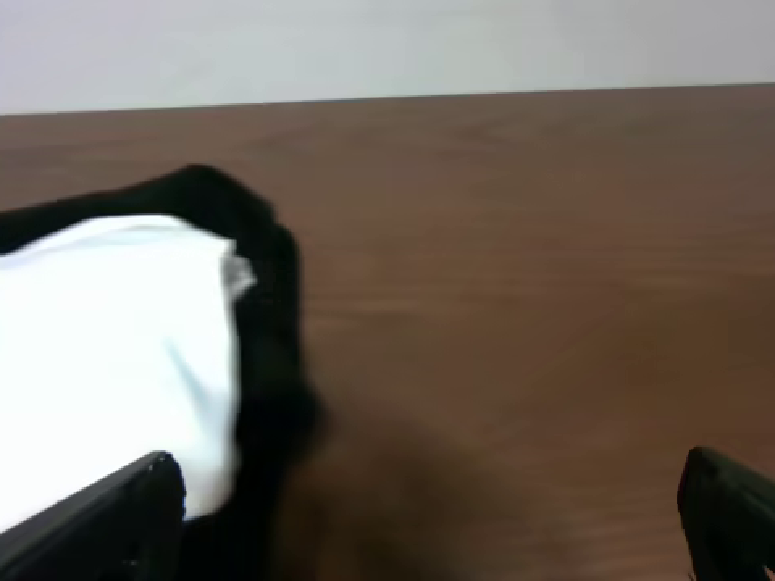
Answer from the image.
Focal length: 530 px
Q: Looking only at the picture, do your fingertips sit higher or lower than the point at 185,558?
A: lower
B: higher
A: B
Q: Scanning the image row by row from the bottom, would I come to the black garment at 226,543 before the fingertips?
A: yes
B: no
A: A
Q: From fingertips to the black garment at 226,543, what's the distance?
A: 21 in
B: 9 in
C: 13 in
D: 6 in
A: D
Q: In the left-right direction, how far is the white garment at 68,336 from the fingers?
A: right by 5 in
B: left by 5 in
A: B
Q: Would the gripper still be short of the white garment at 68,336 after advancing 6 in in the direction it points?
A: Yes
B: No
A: B
